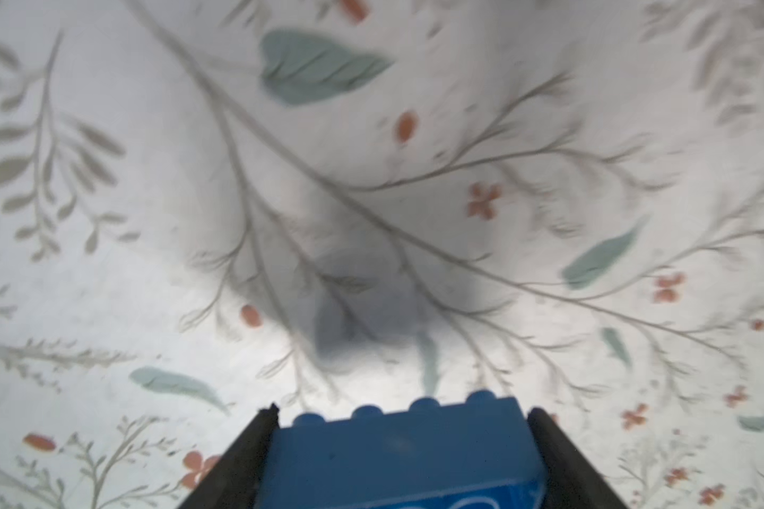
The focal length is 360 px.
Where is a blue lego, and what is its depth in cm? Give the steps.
Location: (362, 472)
Opposite edges: (265, 467), (544, 467)
Span in pixels = 544 - 265 = 279 px
Actual span: about 5.8 cm
Distance = focal length * actual span / span in pixels = 360 * 5.8 / 279 = 7.5 cm
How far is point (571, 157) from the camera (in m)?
0.112
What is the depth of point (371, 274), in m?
0.113
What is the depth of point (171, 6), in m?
0.081
